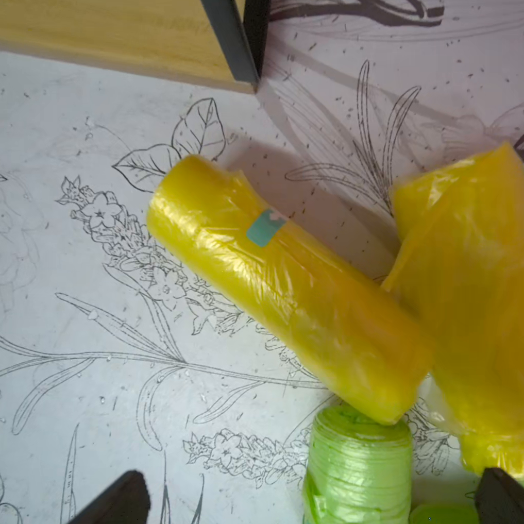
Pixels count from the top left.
Suppose a gust pushed the outermost yellow roll at (356, 340) rightward in the camera's view. Would that bring it nearer to the teal label at (264, 229) side to side? no
Suppose the gripper picks items starting from the bottom of the frame and working up. Which of the teal label at (264, 229) or the outermost yellow roll at (356, 340) does it pick second? the teal label
If you rotated the image a half turn, which side of the outermost yellow roll at (356, 340) would the teal label at (264, 229) be on, right or left? right
